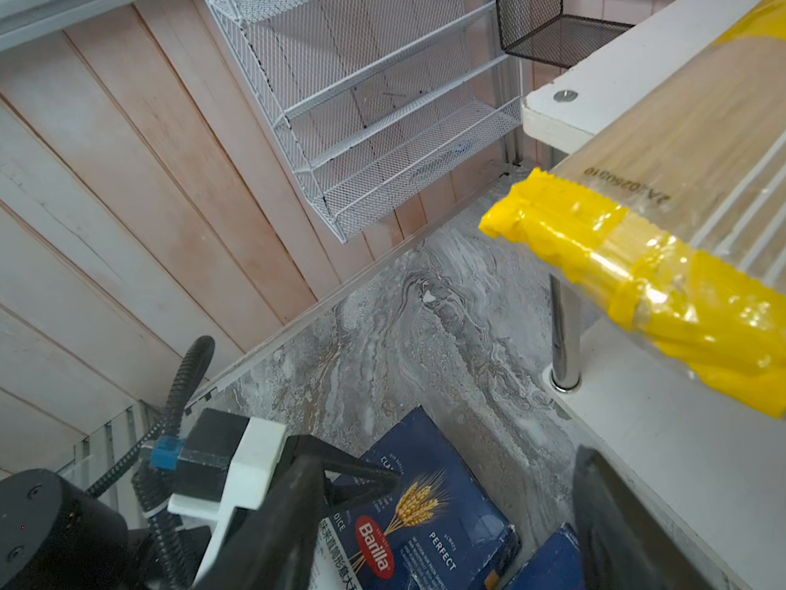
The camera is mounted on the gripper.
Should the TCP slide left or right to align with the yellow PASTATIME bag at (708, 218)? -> right
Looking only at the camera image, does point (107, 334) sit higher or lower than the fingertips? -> higher
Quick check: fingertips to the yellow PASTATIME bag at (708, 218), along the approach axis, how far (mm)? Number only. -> 41
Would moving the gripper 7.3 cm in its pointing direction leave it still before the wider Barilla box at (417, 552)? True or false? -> true
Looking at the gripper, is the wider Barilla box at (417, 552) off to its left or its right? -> left
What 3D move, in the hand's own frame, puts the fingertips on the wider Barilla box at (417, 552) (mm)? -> left by 24, down by 270 and forward by 130
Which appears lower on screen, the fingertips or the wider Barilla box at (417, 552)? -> the wider Barilla box at (417, 552)
